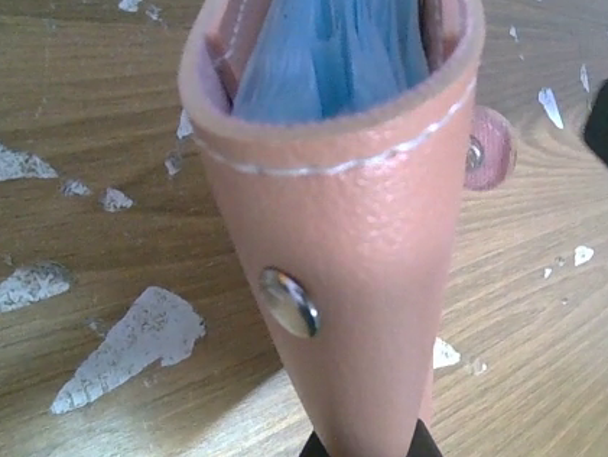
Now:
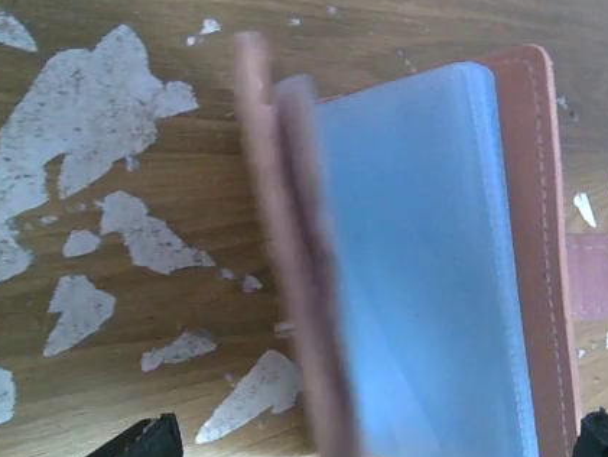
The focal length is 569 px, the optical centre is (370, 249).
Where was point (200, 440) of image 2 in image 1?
[57, 409]
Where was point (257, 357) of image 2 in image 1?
[134, 297]
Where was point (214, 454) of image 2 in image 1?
[81, 425]
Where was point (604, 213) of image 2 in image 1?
[572, 113]
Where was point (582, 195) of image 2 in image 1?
[548, 91]
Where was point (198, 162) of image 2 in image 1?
[15, 30]
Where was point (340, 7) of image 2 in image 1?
out of view
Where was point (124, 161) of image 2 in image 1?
out of view
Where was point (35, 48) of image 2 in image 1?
out of view
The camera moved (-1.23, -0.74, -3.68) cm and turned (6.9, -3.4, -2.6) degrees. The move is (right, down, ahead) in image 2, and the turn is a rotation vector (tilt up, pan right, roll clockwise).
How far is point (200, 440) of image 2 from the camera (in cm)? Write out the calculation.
Same point in image 1: (57, 409)
Lens distortion: small
Without the rotation = (57, 409) rotated by (-6.9, 3.4, 2.6) degrees = (80, 466)
Parallax in x = 80 - 200 = -120 px
Pixels from centre = 80 - 370 = -290 px
Depth = (focal length × move right - pixels from centre × move ahead) / parallax = (569 × (-1.23) - (-290) × (-3.68)) / (-120) = (-699.87 - 1067.2) / (-120) = -1767.07 / (-120) = 14.7 cm
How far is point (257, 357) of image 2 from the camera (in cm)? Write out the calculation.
Same point in image 1: (134, 297)
Lens distortion: small
Without the rotation = (134, 297) rotated by (-6.9, 3.4, 2.6) degrees = (166, 355)
Parallax in x = 166 - 257 = -91 px
Pixels from centre = 166 - 370 = -204 px
Depth = (focal length × move right - pixels from centre × move ahead) / parallax = (569 × (-1.23) - (-204) × (-3.68)) / (-91) = (-699.87 - 750.72) / (-91) = -1450.59 / (-91) = 15.9 cm
